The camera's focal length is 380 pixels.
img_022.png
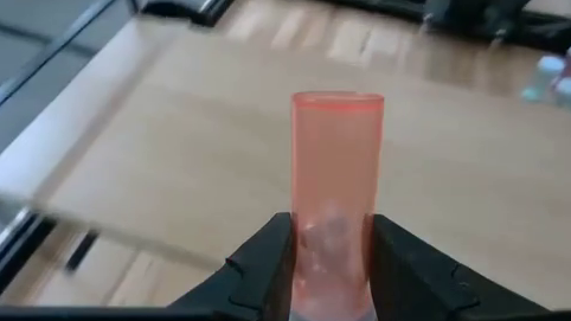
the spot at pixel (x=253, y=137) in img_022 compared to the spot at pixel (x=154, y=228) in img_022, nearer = spot at pixel (x=154, y=228) in img_022
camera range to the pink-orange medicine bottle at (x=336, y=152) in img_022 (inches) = 3.6
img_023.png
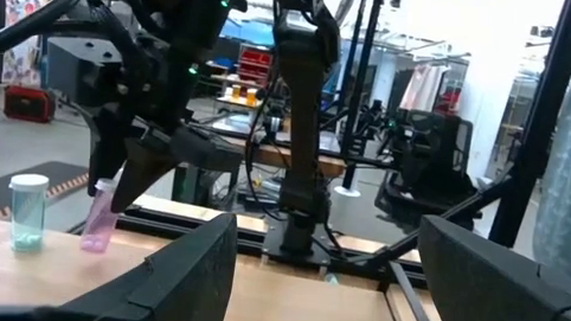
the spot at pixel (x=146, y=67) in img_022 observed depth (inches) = 12.5
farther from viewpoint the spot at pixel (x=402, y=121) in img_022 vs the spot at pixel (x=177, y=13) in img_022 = spot at pixel (x=177, y=13) in img_022
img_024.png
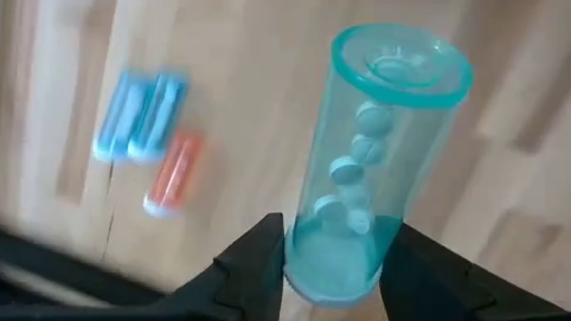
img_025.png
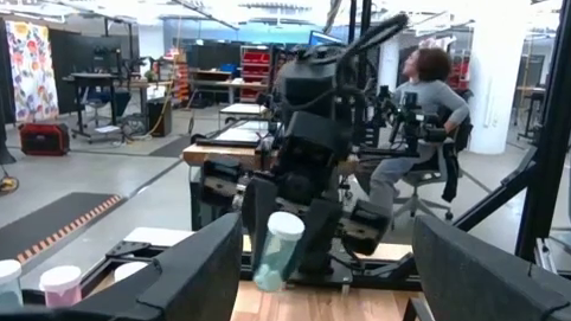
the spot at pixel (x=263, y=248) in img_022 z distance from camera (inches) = 3.2
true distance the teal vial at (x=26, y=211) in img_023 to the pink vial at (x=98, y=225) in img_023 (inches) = 2.3
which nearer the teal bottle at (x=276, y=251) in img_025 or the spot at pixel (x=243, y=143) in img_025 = teal bottle at (x=276, y=251) in img_025
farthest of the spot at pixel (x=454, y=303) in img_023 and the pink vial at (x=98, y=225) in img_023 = pink vial at (x=98, y=225) in img_023
